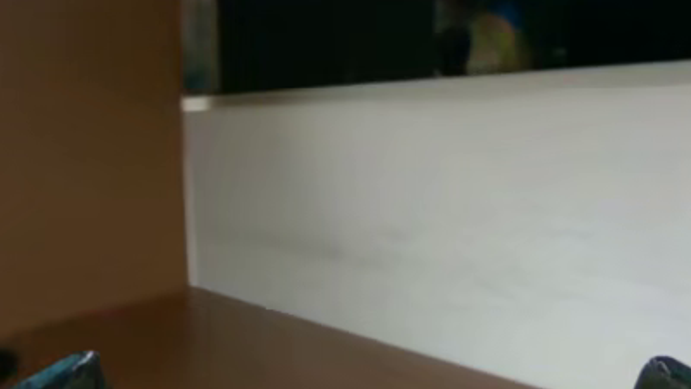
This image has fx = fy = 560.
The scene depth at the point at (524, 147) is 47.3 cm.
Comparing the point at (218, 127) and the point at (574, 178), the more distant object is the point at (218, 127).
Looking at the point at (608, 130) and the point at (337, 343), the camera sits closer to the point at (608, 130).
The point at (323, 142) and the point at (434, 42) sit about 22.7 cm from each other.
